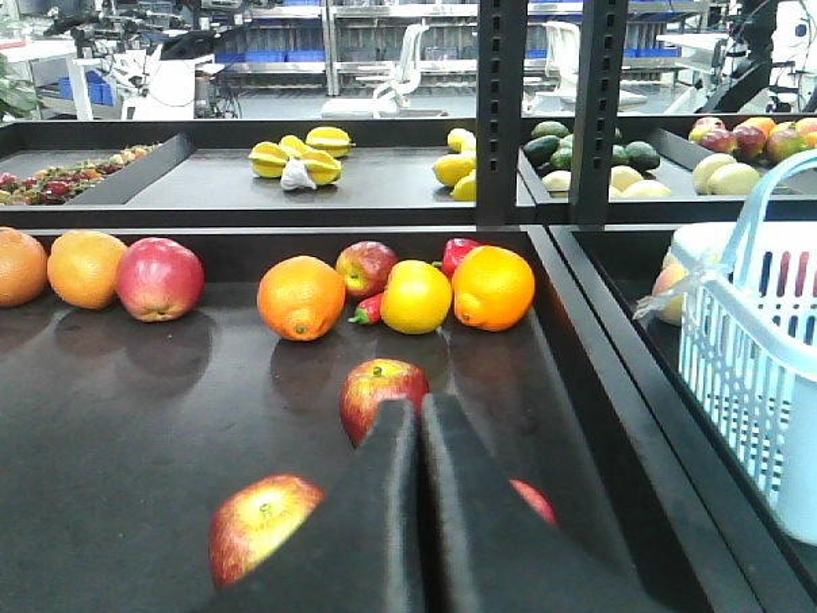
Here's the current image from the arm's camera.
**Question:** Estimate the dark apple's position minus the fingertip point, component-wise along the camera axes x right, y down, z forward, in cm.
**Answer:** [-2.5, 5.0, 39.6]

